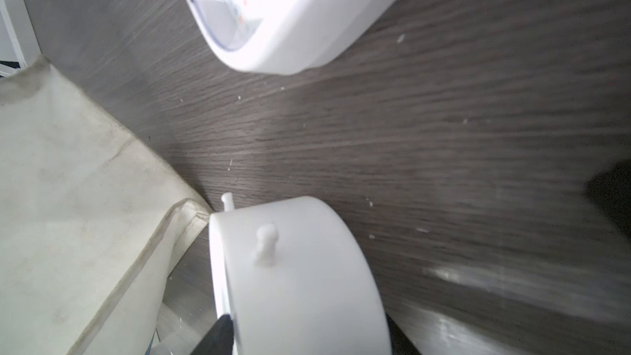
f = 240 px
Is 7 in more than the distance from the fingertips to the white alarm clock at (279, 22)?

yes

